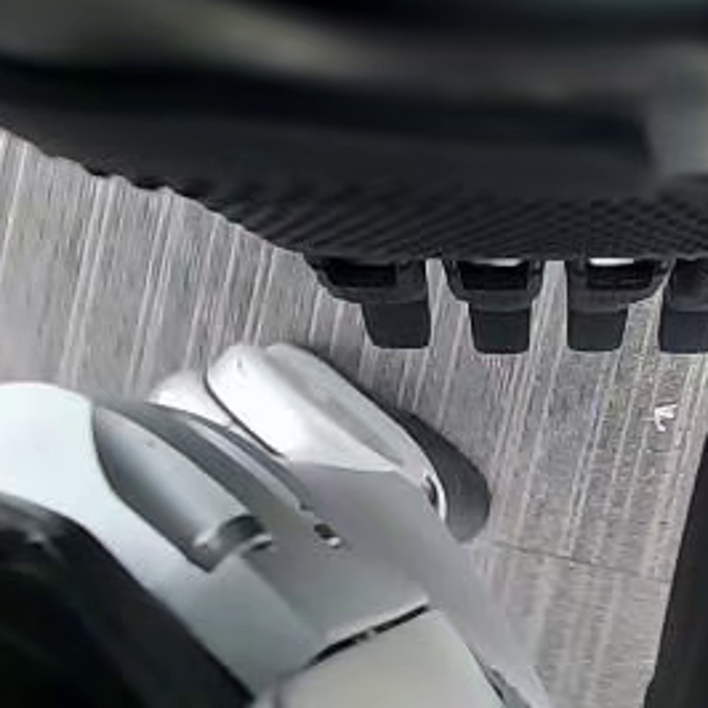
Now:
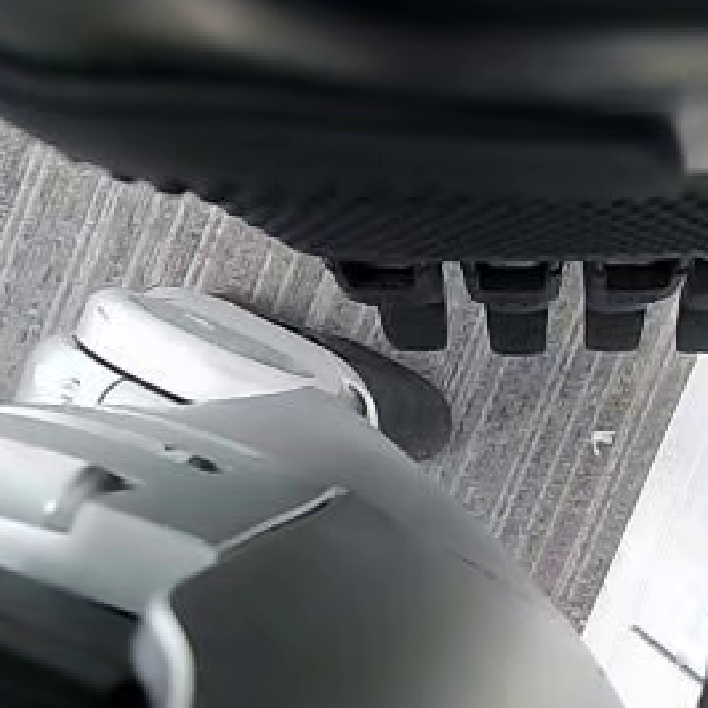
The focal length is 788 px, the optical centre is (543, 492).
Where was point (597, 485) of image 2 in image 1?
[666, 461]
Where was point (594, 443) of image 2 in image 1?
[658, 419]
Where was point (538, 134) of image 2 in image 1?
on the gripper
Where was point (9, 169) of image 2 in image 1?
[63, 249]
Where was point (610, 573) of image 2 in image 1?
hidden
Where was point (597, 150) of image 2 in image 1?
on the gripper
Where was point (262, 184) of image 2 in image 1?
on the gripper
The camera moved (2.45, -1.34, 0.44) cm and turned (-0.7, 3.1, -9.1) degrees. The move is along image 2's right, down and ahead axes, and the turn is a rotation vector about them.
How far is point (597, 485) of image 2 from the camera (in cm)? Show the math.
In image 1: (666, 461)
Lens distortion: small
Corrected for the turn = (666, 461) rotated by (0.7, -3.1, 9.1) degrees = (627, 468)
Disparity in x = 627 − 597 = 30 px
Pixels from centre = 627 − 543 = 84 px
Depth = (focal length × move right − pixels from centre × move ahead) / disparity = (788 × 2.45 − 84 × 0.44) / 30 = (1930.6 − 36.96) / 30 = 1893.64 / 30 = 63.1 cm
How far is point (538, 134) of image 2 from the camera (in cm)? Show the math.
In image 1: it moves with the camera, so can't triangulate
Estimated depth ≈ 6.1 cm
